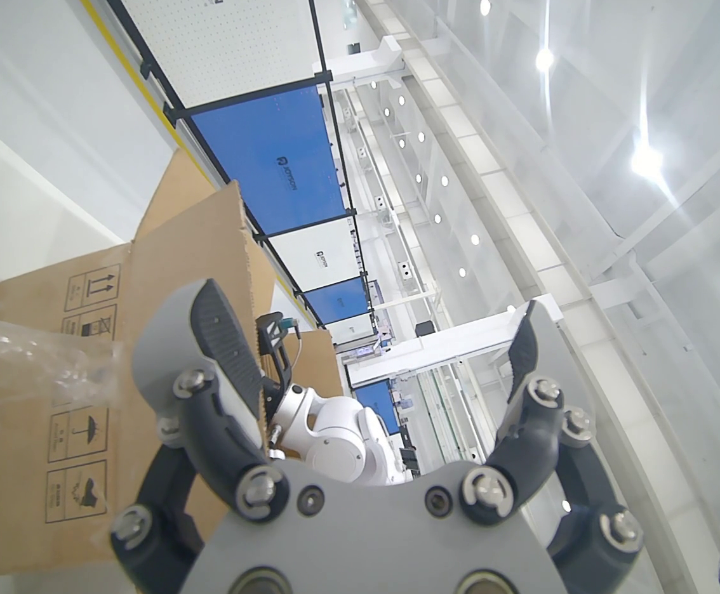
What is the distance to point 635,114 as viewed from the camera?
320.2cm

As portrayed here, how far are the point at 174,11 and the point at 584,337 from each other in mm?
5639

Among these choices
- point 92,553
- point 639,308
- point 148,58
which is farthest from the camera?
point 639,308

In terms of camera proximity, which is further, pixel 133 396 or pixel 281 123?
pixel 281 123

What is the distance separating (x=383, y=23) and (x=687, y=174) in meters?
7.181

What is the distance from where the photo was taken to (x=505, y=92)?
4934 mm

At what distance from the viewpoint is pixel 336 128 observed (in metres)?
2.365

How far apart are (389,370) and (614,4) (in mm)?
6426

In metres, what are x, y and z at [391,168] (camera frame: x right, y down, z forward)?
(0.829, -3.375, 7.799)

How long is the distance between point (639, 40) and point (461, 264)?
16.429ft

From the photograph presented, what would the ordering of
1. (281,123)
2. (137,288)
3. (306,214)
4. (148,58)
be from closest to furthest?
(137,288) → (148,58) → (281,123) → (306,214)

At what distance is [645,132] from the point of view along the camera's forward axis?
3153 mm

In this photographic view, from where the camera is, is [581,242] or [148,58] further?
[581,242]

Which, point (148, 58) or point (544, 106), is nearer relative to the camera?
point (148, 58)

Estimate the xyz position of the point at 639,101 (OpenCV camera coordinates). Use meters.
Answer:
(3.312, -2.336, 3.119)

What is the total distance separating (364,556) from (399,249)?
25.037ft

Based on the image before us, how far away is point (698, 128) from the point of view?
2620 mm

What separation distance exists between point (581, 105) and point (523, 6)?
1.830 m

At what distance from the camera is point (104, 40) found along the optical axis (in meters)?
1.449

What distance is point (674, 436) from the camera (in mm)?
3597

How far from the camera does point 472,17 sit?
497.8cm

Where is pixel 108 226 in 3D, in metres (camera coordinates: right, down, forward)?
(-1.067, -0.296, 1.281)

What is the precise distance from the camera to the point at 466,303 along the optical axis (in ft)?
23.548
